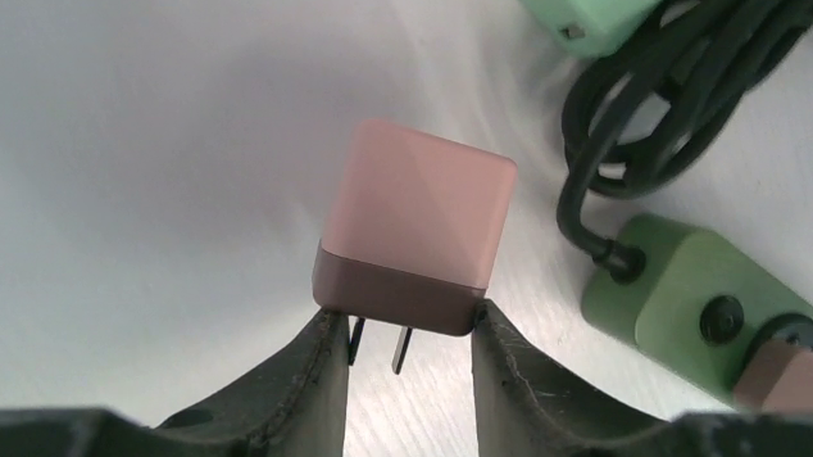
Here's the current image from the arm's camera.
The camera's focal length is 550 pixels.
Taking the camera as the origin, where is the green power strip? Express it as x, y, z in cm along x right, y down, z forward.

(8.0, 1.0, 17.2)

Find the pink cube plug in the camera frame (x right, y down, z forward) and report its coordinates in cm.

(-0.1, -0.5, 12.5)

